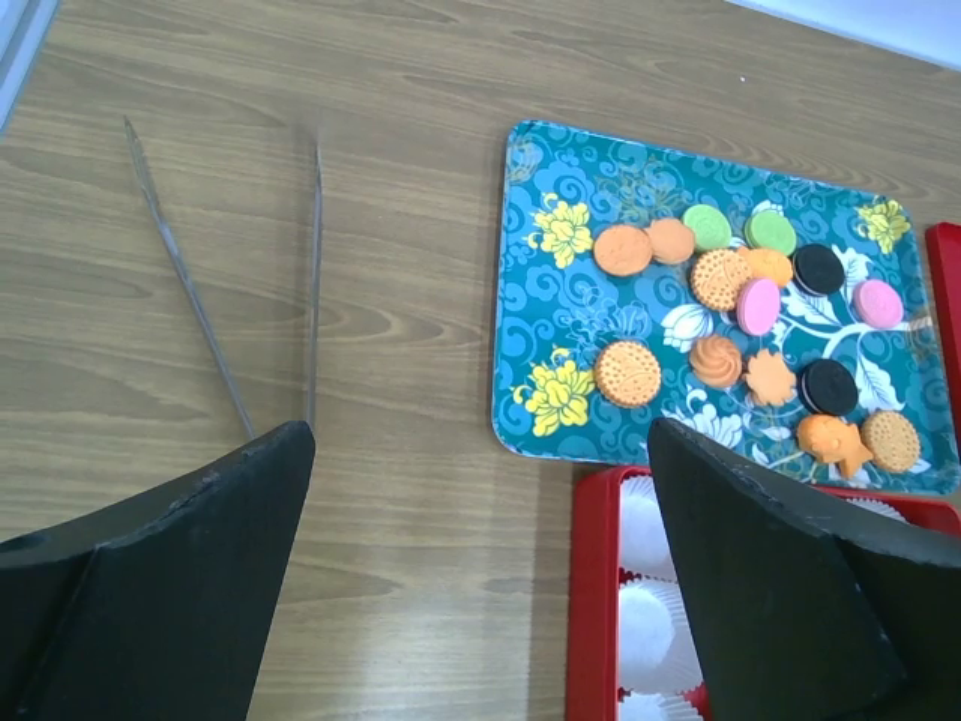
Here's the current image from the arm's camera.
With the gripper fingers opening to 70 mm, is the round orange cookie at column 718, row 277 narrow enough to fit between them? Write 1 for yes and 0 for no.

1

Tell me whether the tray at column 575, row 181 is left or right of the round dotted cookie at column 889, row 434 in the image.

left

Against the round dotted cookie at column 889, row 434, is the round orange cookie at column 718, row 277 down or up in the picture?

up

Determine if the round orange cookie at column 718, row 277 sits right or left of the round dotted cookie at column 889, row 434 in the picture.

left

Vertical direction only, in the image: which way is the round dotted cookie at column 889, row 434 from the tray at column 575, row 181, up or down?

down

